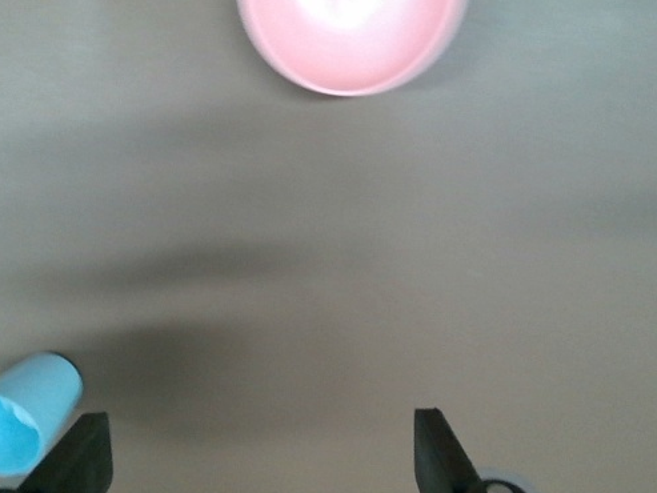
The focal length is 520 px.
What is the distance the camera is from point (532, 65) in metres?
0.369

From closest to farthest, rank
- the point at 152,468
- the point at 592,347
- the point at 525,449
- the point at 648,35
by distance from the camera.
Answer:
the point at 648,35
the point at 592,347
the point at 525,449
the point at 152,468

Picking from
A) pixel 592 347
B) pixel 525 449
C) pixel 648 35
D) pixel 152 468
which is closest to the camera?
pixel 648 35

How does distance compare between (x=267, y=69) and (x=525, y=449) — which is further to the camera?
(x=525, y=449)

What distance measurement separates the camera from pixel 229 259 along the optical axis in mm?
429

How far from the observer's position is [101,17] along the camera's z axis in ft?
1.221

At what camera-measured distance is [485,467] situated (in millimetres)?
479

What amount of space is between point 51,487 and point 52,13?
379 millimetres

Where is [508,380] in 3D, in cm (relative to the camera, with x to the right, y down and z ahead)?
(15.2, 11.3, 44.9)

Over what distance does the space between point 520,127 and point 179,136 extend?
10.19 inches

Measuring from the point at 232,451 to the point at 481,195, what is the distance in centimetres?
32.7

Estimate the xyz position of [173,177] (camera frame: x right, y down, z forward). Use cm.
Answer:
(-12.5, -5.6, 40.9)

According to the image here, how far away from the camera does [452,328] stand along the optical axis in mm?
437

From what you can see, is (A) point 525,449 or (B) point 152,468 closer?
(A) point 525,449

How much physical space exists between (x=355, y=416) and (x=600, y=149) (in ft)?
0.974

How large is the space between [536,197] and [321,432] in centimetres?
27.6

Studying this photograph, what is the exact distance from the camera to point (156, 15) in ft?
1.213

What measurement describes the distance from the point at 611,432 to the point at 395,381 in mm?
189

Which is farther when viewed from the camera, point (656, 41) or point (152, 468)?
point (152, 468)

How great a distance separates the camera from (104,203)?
0.419 m

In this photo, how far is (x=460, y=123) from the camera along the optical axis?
0.384m

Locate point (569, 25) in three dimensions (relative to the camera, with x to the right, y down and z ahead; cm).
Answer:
(16.6, -15.3, 35.9)

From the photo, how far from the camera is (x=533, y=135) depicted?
1.260ft
